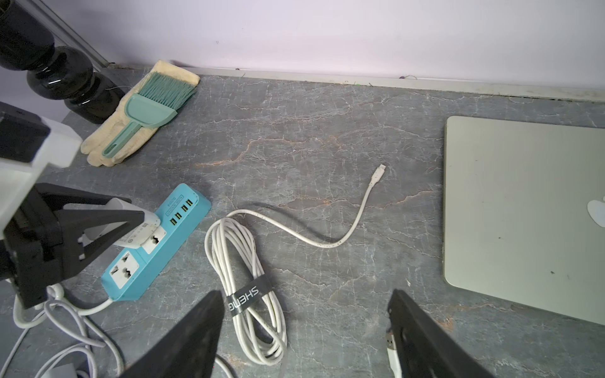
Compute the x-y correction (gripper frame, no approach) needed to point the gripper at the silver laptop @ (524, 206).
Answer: Right by 9.9 in; down by 1.5 in
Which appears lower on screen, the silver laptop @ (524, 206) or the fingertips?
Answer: The fingertips
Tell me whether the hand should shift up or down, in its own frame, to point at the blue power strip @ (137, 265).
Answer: Down
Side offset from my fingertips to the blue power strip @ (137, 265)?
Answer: Left by 8.5 in
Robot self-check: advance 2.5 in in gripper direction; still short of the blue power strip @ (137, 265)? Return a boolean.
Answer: True
